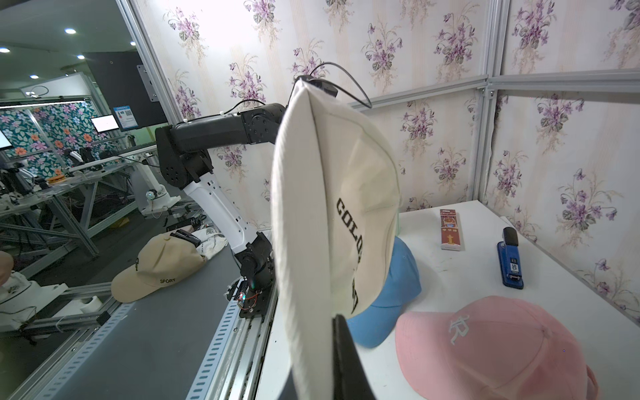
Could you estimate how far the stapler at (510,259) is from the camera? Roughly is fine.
That's 53cm.

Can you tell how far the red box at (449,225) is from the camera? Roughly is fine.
Close to 72cm.

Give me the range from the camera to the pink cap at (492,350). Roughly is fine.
Maybe 33cm.

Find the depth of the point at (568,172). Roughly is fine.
Somewhere near 54cm.

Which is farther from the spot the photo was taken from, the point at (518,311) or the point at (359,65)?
My answer is the point at (359,65).

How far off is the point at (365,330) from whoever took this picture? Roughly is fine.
I'd say 46cm.

